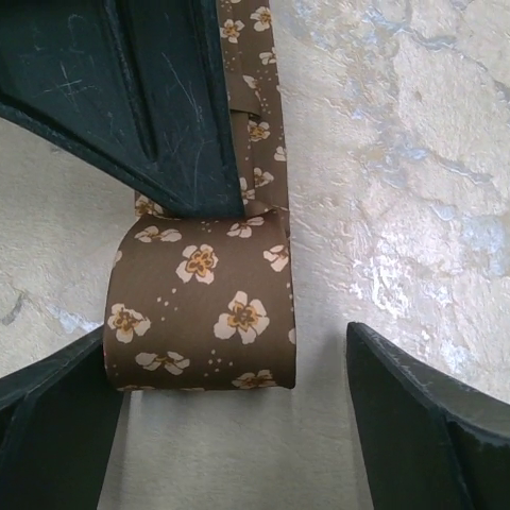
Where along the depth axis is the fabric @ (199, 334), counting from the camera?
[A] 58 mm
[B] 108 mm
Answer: [B]
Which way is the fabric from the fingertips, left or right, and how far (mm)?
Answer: Left 7 mm.
